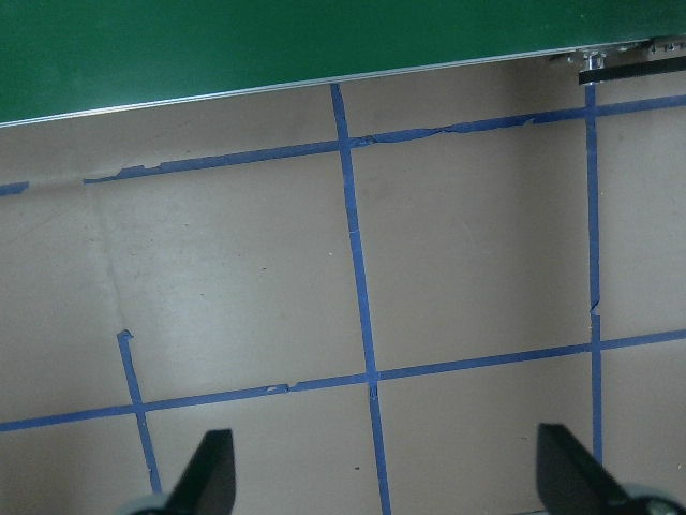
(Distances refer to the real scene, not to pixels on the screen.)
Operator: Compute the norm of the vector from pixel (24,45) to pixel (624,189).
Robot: I'd say 54.5 cm.
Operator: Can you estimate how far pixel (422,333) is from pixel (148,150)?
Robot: My estimate is 32.5 cm.
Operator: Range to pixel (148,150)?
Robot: Estimated at 46.7 cm.
